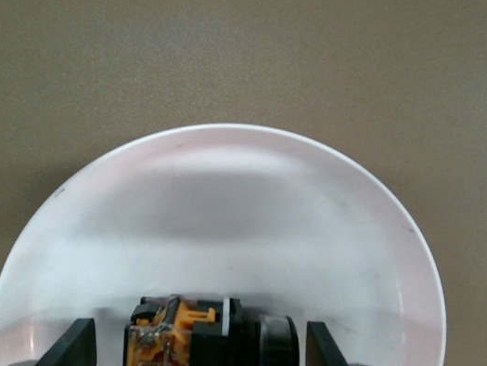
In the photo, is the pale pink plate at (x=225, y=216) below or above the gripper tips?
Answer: Above.
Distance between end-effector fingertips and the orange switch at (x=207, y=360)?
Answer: 2.9 cm.
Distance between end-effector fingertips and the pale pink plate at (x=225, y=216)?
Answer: 5.4 cm.
